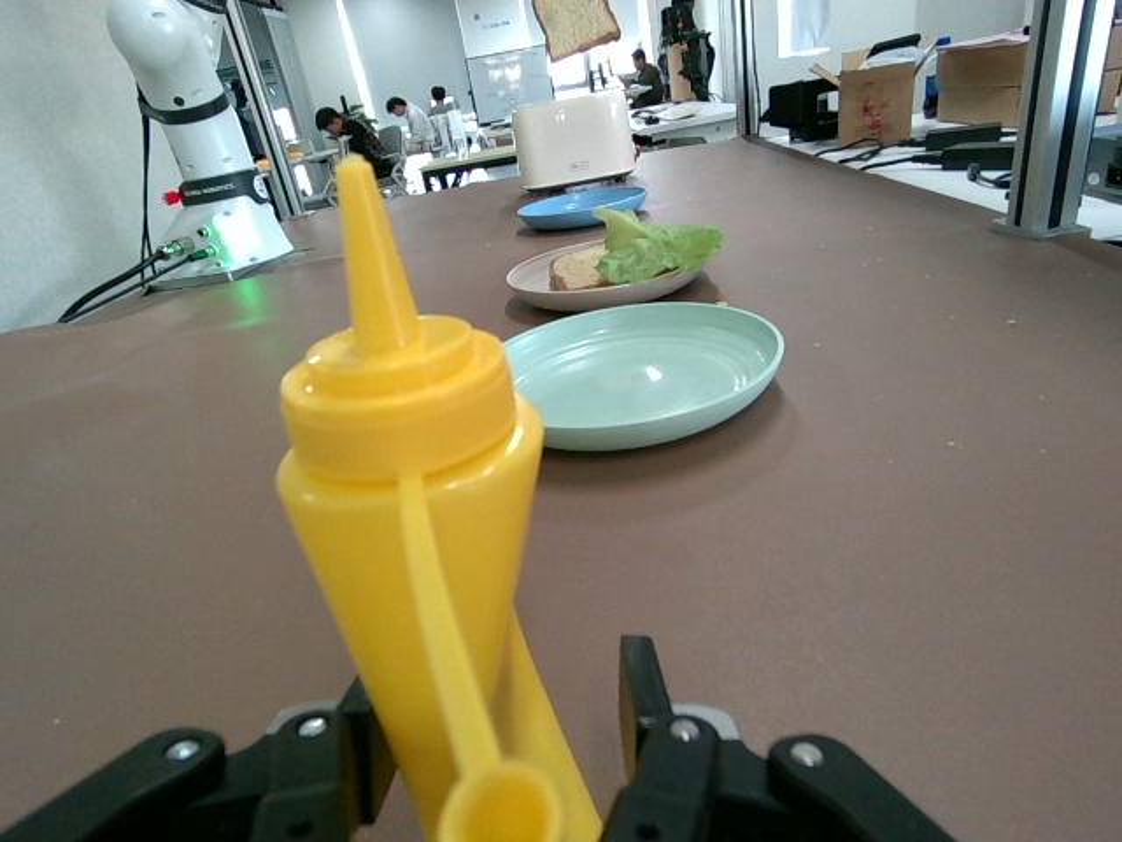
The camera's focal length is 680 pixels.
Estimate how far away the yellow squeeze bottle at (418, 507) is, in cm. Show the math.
True size ≈ 3.8 cm
Edge pixels: (294, 525), (532, 491)
Size in the image = √((532 − 294)² + (525 − 491)²) = 240 px
Distance from the camera = focal length × true size / size in the image = 680 × 3.8 / 240 = 10.8 cm
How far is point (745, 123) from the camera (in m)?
1.637
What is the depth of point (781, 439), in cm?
35.6
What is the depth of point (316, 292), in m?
0.872
